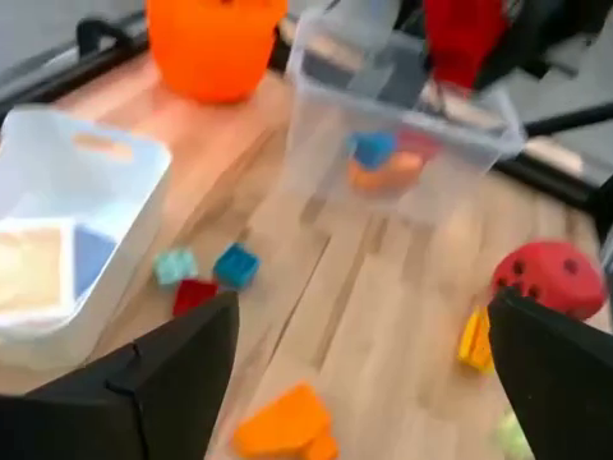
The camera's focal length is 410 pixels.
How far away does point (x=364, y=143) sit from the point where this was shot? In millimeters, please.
426mm.
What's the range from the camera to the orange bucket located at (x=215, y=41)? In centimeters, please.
The depth is 49.1cm.
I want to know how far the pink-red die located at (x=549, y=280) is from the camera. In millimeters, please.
About 403mm.
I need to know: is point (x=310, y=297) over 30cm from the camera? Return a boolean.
true
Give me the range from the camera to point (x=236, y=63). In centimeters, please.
That's 52.6cm.
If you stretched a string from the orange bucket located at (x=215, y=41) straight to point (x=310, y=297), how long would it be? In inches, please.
12.6in
